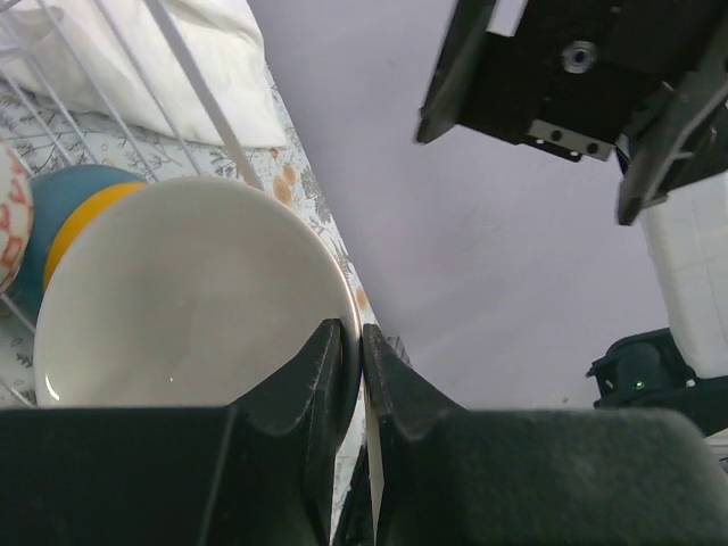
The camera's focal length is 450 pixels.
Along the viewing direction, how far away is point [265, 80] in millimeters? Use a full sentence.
Along the camera's viewing axis, point [265, 80] is 551 millimeters out.
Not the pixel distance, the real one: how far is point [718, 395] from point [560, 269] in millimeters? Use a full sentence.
Going straight from point [718, 395] to point [560, 269] covers 344 millimeters.
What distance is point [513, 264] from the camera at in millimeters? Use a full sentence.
The depth of point [513, 264] is 702 millimeters.
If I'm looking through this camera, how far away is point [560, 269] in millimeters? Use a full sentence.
Looking through the camera, point [560, 269] is about 686 millimeters away.
